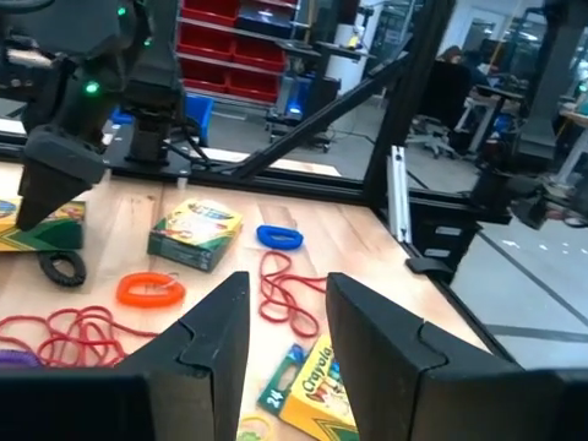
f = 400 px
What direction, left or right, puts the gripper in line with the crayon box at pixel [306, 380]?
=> Pretty sure it's right.
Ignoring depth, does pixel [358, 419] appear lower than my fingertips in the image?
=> Yes.
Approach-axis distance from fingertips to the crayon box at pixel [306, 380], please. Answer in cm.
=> About 12.5 cm along the axis.
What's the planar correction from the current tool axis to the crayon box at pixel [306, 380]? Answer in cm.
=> Move the gripper 2.6 cm right and 14.0 cm down.
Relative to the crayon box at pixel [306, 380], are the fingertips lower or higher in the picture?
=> In the picture, the fingertips appear higher than the crayon box at pixel [306, 380].
